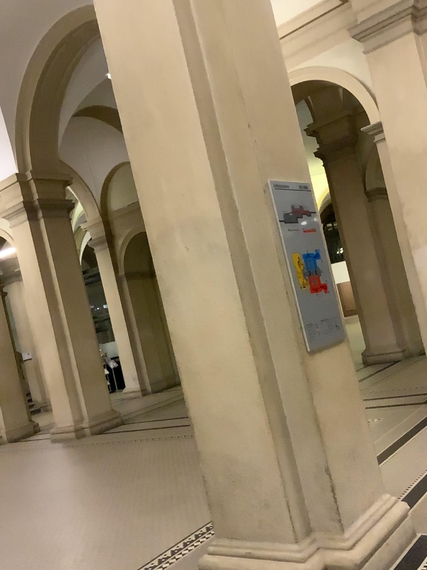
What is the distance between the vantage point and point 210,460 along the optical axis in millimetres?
3178

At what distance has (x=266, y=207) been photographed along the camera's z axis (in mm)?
3063

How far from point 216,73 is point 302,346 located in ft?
4.79

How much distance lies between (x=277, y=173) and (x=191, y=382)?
1.21 meters

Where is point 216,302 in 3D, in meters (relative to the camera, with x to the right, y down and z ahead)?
(0.01, 0.09, 3.04)

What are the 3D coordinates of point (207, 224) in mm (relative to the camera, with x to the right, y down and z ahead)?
(-28, -309, 3033)

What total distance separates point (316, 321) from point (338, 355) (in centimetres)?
22

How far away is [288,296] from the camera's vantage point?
3.01 meters

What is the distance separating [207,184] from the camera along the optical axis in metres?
3.02

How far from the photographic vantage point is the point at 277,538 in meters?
2.96

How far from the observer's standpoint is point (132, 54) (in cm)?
322

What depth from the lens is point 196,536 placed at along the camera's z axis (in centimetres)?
401

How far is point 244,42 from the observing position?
315 centimetres

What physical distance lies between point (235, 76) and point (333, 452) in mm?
1978

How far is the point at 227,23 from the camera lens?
3127 millimetres

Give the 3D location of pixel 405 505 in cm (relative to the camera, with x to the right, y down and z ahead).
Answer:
(118, 135, 358)

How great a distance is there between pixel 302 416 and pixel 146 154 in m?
1.61

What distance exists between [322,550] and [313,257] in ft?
4.89
